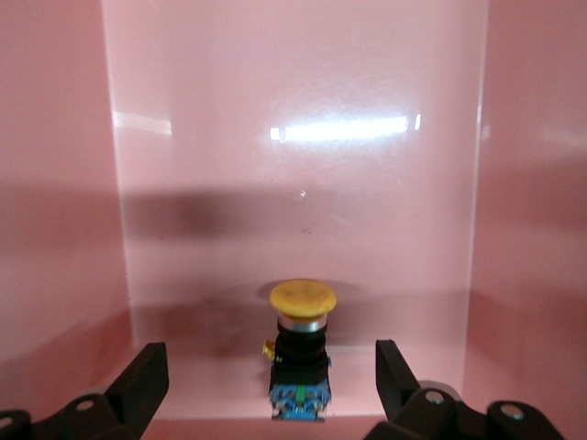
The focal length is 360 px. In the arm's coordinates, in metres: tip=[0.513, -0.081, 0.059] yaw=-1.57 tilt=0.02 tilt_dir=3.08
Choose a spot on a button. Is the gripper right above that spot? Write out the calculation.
Button: at (302, 352)
Spot straight below the gripper: (275, 317)
Error right in the picture: about 0.015 m
Error up in the picture: about -0.021 m
Picture right, in the arm's axes = (cos(yaw), sin(yaw)) = (cos(-1.57), sin(-1.57)) = (0.001, -1.000)
Picture up, in the arm's axes = (-sin(yaw), cos(yaw)) = (1.000, 0.001)
Move = error right * picture right + error up * picture up = 0.015 * (0.001, -1.000) + (-0.021) * (1.000, 0.001) = (-0.021, -0.015) m
New position = tip + move = (0.513, -0.081) + (-0.021, -0.015) = (0.492, -0.096) m
Length of the move = sqrt((-0.021)^2 + (-0.015)^2) = 0.026 m
Lined up (within 0.02 m)? 0.026 >= 0.02, so no
